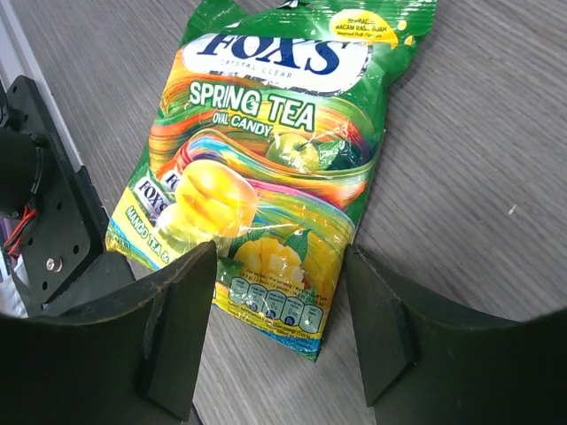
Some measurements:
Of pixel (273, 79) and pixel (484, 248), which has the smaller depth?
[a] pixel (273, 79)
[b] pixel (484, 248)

[b] pixel (484, 248)

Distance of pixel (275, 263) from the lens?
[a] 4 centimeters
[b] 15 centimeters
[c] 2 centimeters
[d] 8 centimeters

[b] 15 centimeters

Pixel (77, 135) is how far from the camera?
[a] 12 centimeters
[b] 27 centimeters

[b] 27 centimeters

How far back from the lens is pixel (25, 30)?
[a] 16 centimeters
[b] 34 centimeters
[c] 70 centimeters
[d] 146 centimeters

[b] 34 centimeters

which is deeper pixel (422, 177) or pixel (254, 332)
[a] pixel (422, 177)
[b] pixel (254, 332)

[b] pixel (254, 332)

